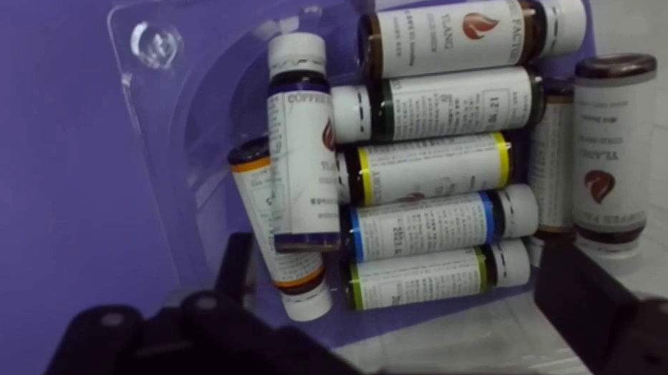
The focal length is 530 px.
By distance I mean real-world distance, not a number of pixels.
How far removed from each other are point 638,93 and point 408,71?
0.241 feet

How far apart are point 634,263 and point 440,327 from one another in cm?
9.1

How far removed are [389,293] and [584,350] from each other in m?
0.09

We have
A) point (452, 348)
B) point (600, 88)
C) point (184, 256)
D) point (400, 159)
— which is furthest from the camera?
point (452, 348)

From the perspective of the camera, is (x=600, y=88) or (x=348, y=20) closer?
(x=600, y=88)

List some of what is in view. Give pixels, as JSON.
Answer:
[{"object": "clear plastic box", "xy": [154, 44]}]

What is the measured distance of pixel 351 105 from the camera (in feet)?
0.64

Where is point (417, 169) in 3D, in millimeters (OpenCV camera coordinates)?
(31, -7, 201)

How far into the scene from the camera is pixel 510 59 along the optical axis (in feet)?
0.64

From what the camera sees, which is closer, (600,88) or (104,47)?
(600,88)

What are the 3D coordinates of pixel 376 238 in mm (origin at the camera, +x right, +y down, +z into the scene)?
(16, 20, 210)

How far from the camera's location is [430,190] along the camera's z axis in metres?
0.21

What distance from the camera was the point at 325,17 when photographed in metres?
0.20

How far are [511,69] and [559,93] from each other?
0.02m

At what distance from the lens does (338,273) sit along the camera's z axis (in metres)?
0.23

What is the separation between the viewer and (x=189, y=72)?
208 mm

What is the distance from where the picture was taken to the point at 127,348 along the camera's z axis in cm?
9.6

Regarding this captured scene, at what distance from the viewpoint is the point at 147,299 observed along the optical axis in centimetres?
24.1
